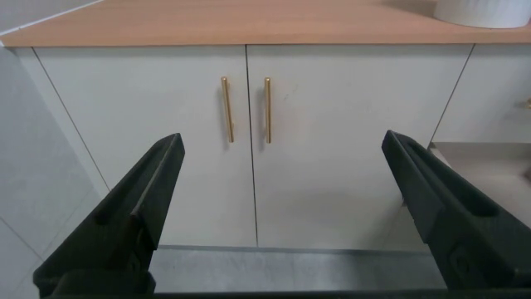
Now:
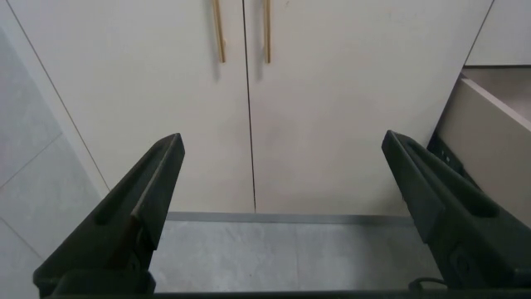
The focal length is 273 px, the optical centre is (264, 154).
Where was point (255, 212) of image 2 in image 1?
[257, 245]
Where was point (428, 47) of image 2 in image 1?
[401, 128]
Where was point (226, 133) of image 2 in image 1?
[233, 187]
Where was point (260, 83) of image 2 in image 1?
[262, 152]
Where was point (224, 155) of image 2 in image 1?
[231, 203]
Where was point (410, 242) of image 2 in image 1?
[394, 269]
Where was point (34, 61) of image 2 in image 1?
[73, 134]
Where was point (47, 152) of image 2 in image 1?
[81, 204]
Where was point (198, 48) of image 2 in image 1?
[211, 127]
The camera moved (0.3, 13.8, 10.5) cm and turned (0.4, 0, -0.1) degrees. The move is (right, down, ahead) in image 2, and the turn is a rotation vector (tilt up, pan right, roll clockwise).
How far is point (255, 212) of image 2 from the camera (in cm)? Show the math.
Same point in image 1: (257, 245)
Lens distortion: small
Corrected for the turn = (257, 245) rotated by (-0.4, 0, 0.1) degrees = (257, 247)
Shift in y = 247 − 212 = 35 px
Pixels from centre = 247 − 154 = 93 px
Depth = (focal length × move down − pixels from centre × move ahead) ÷ shift = (273 × 13.8 − 93 × 10.5) ÷ 35 = (3767.4 − 976.5) ÷ 35 = 2790.9 ÷ 35 = 79.7 cm
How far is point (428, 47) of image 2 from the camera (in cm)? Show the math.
Same point in image 1: (401, 128)
Lens distortion: small
Corrected for the turn = (401, 128) rotated by (-0.4, 0, 0.1) degrees = (401, 130)
Shift in y = 130 − 47 = 83 px
Pixels from centre = 130 − 154 = -24 px
Depth = (focal length × move down − pixels from centre × move ahead) ÷ shift = (273 × 13.8 − (-24) × 10.5) ÷ 83 = (3767.4 − (-252)) ÷ 83 = 4019.4 ÷ 83 = 48.4 cm
